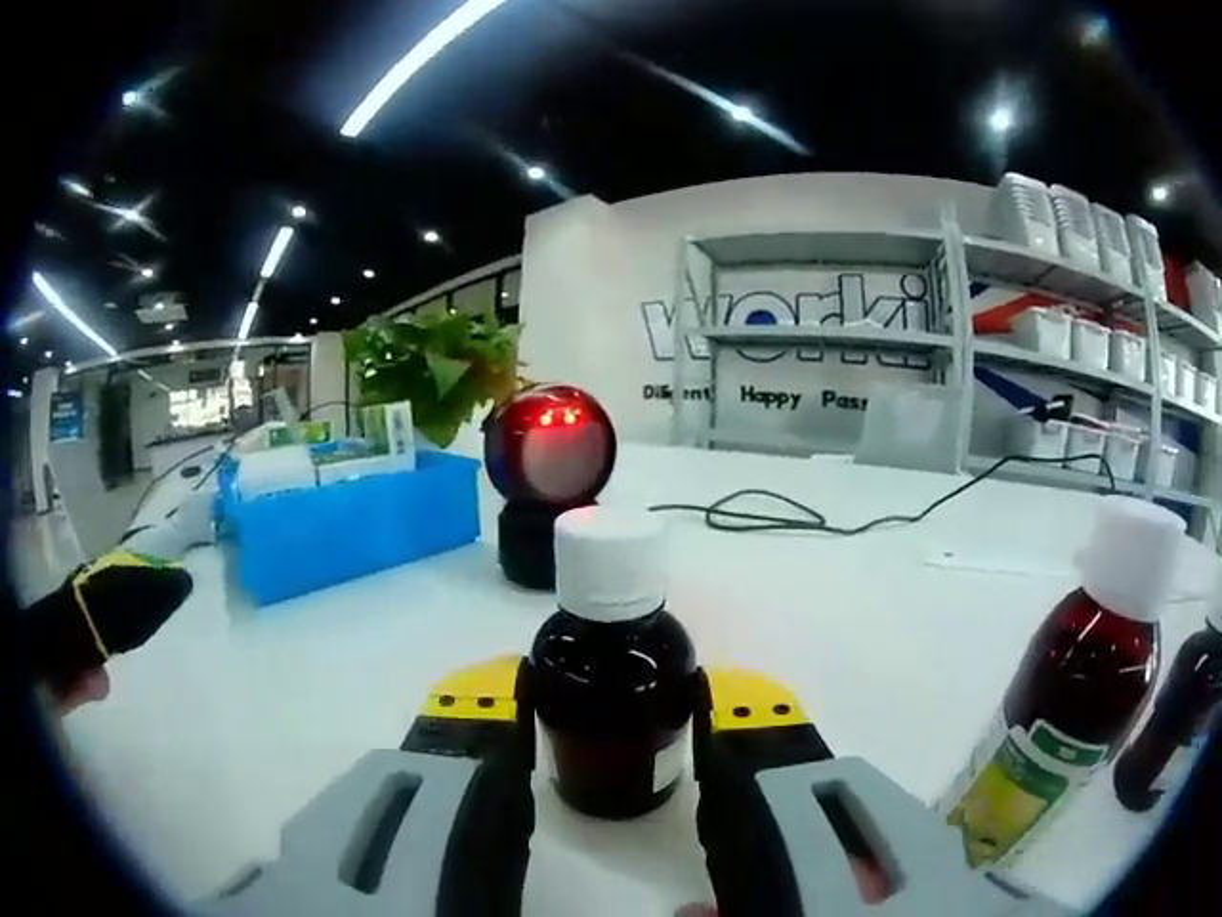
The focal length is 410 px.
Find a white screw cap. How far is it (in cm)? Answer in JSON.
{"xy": [608, 549], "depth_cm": 9.2}
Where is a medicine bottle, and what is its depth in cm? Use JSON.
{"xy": [613, 658], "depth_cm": 9.0}
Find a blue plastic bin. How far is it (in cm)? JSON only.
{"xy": [312, 539], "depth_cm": 22.3}
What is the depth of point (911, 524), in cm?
38.3
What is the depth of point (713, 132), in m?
1.884
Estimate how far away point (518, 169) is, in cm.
238.4
